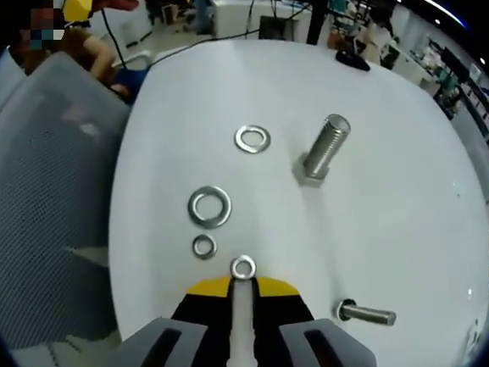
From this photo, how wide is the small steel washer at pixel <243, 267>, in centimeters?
1.8 centimeters.
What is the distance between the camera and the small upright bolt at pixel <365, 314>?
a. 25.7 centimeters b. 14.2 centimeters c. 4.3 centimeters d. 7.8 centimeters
d
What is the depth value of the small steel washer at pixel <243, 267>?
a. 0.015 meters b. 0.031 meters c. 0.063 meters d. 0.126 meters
d
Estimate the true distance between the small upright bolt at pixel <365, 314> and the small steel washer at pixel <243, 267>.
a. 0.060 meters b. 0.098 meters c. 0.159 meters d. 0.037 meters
b
